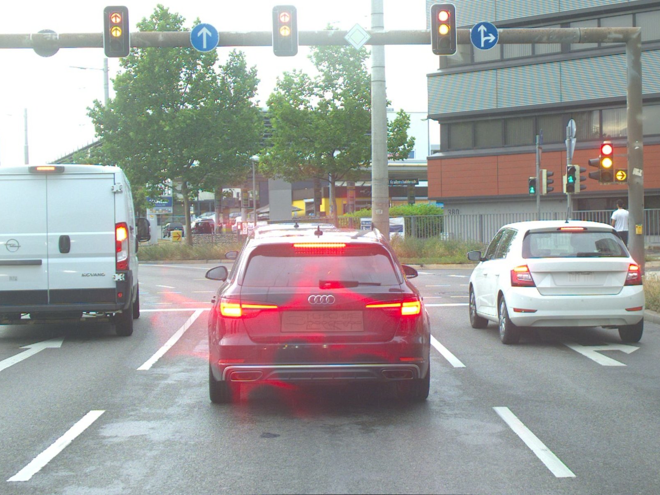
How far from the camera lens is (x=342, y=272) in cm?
1065

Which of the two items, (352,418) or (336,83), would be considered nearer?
(352,418)

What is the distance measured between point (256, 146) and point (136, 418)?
51989 millimetres

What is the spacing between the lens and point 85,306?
58.2ft

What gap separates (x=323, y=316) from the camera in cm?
1065

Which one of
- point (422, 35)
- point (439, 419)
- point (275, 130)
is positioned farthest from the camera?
point (275, 130)

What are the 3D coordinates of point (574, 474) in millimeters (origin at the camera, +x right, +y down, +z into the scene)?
(1437, 1320, 8276)

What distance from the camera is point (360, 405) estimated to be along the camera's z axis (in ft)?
36.2

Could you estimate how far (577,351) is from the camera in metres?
15.6

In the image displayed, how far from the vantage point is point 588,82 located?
6200 centimetres

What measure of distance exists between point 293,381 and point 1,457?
247 centimetres

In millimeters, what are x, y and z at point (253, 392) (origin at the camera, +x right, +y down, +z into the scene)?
(-610, 1149, 11312)

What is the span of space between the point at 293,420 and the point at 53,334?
8953 mm

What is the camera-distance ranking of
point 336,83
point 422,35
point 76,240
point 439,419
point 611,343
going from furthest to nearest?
1. point 336,83
2. point 422,35
3. point 76,240
4. point 611,343
5. point 439,419

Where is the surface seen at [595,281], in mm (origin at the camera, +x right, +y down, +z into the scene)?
(3017, 384, 16036)

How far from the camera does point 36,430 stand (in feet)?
33.0

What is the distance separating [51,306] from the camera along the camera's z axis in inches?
697

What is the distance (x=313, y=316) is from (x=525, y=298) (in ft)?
19.7

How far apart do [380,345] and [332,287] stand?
57cm

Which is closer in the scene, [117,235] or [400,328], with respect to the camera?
[400,328]

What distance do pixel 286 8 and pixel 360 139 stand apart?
23.7m

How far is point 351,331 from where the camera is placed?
10.6m
